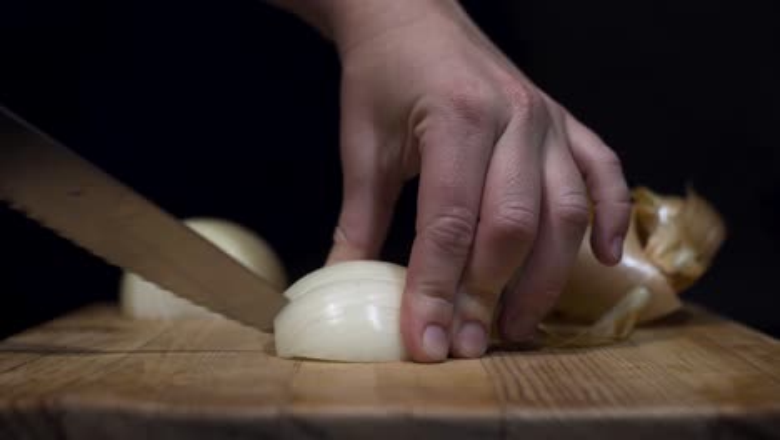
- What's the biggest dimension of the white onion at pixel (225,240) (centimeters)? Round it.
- about 7 cm
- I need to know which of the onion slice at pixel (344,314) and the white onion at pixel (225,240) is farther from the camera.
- the white onion
